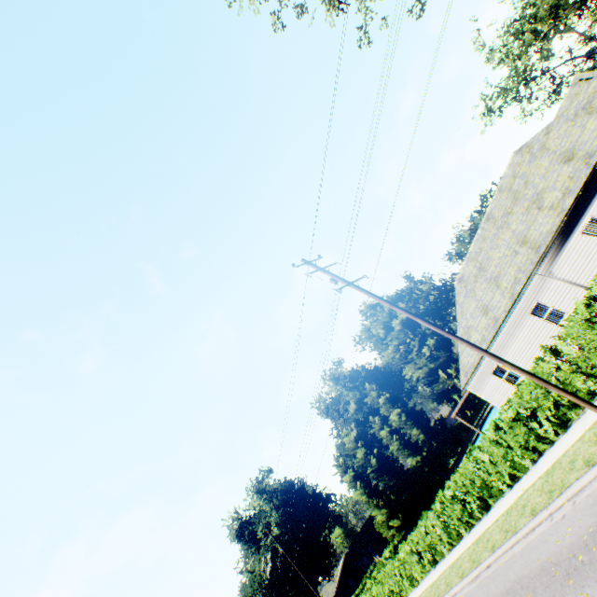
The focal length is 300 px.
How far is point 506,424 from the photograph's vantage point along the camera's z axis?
1143cm

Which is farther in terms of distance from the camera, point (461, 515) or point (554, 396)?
point (461, 515)

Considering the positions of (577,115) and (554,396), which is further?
(577,115)

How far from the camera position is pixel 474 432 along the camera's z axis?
40.4 meters

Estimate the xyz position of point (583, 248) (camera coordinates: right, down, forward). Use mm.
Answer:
(14574, -2552, 15266)

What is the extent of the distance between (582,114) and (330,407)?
6148 cm

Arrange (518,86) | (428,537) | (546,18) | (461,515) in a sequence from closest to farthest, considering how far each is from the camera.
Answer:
(461,515), (428,537), (546,18), (518,86)

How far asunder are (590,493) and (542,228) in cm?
1433

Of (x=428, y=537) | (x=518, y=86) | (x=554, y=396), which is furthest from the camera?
(x=518, y=86)

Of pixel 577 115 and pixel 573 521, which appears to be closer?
pixel 573 521

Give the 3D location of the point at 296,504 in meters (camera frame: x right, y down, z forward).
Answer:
(-0.40, 35.23, 51.12)

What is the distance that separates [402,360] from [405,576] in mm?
36505

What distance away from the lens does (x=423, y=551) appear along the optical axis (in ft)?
56.2

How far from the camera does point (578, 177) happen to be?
48.0 feet

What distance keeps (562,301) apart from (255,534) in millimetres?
51964

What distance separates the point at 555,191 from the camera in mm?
15922

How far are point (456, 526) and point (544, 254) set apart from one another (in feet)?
48.9

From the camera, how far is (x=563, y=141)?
51.9ft

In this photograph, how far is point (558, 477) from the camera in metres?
8.73

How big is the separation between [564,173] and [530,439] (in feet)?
44.7

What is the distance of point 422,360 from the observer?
48.6 meters

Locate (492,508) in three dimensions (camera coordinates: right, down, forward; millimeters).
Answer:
(8460, 9194, 13047)

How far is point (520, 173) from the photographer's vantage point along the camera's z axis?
18.9m
